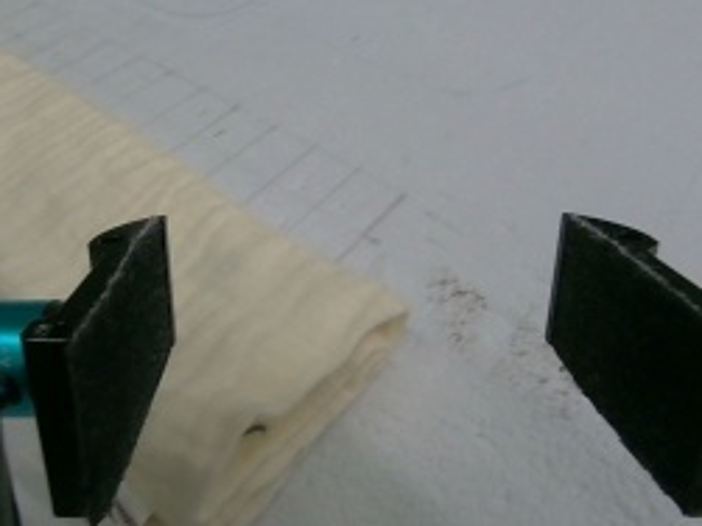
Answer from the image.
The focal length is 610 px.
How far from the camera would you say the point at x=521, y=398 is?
Approx. 16.3 centimetres.

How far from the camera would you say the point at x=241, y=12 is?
Approx. 28.3 centimetres.

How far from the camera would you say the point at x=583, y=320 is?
Approx. 9.5 centimetres.

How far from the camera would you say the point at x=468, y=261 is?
Approx. 19.1 centimetres.

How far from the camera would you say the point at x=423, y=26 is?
Approx. 28.0 centimetres.

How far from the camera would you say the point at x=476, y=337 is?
Approx. 17.4 centimetres.

